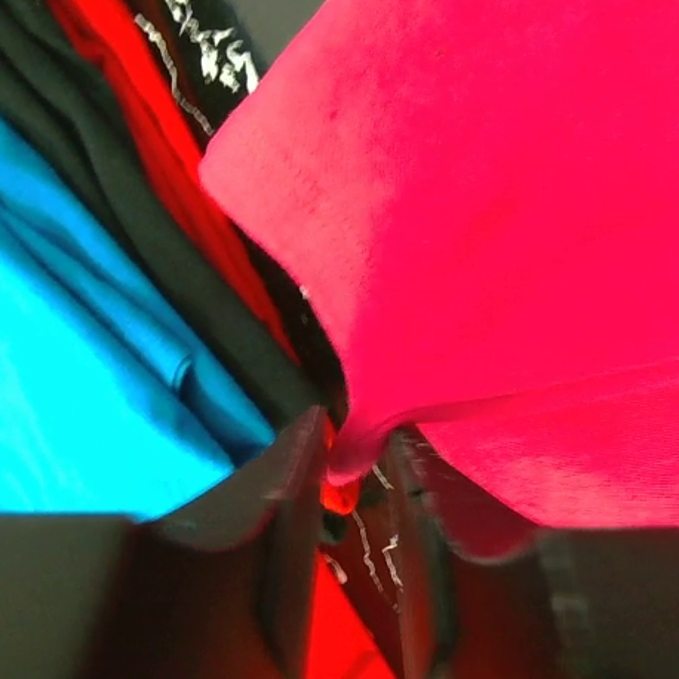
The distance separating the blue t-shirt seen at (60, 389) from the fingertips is eleven centimetres.
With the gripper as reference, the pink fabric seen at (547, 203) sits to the right.
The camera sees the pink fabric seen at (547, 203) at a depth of twelve centimetres.
